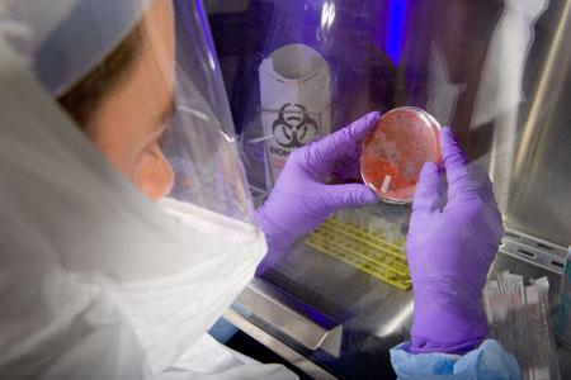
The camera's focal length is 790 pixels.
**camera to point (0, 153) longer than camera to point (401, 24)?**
no

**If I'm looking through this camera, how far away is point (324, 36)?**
roughly 0.853 meters

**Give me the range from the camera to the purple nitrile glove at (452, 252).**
roughly 0.715 meters

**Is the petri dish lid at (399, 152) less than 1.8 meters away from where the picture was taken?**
yes

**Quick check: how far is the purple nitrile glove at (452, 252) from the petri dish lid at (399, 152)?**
roughly 0.111 meters

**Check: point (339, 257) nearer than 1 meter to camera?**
yes

